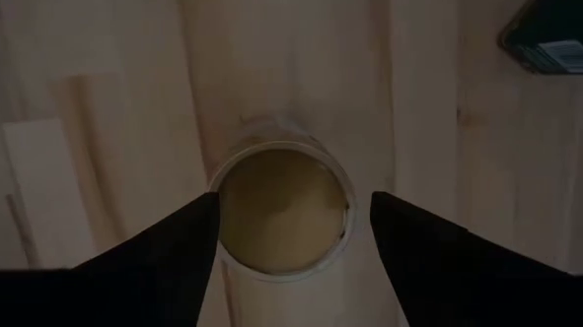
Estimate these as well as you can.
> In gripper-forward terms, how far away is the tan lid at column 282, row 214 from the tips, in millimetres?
Approximately 13 millimetres.
